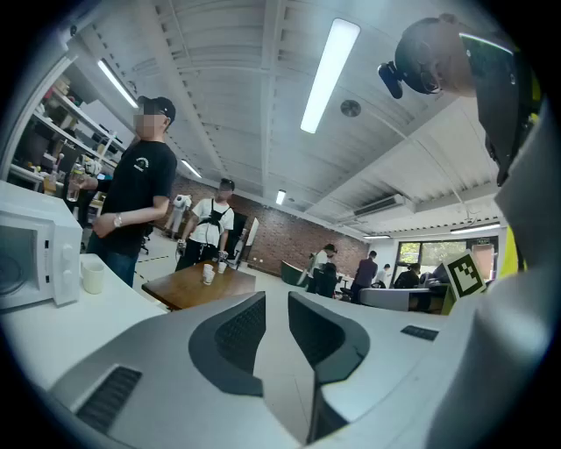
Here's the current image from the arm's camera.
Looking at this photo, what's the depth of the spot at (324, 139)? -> approx. 1.83 m
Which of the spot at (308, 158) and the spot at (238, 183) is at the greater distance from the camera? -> the spot at (238, 183)
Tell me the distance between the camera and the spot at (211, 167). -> approx. 4.01 m
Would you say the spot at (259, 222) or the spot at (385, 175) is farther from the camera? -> the spot at (259, 222)
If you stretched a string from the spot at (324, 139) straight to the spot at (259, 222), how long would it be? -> approx. 3.41 m
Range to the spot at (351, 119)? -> approx. 1.32 m
